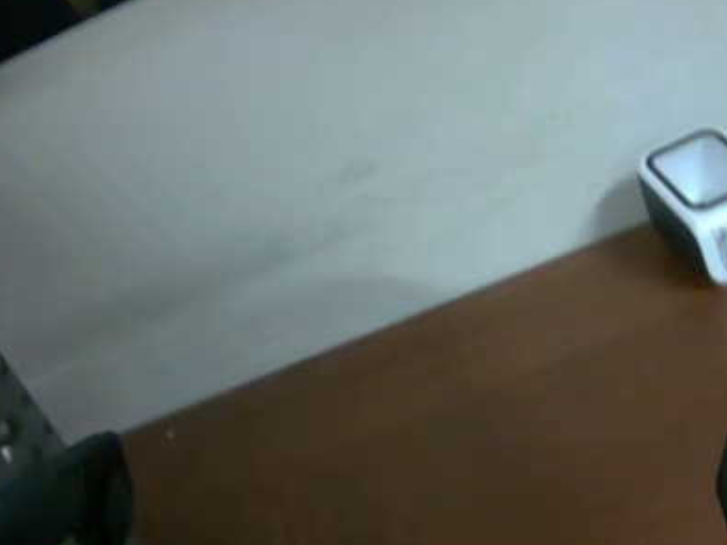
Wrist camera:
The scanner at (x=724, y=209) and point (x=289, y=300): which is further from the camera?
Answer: point (x=289, y=300)
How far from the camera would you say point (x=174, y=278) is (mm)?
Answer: 660 mm
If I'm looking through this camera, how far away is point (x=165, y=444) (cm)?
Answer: 68 cm
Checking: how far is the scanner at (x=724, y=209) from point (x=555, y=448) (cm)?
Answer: 24 cm
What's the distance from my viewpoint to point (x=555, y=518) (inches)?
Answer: 15 in
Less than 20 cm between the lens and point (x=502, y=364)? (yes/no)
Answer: no
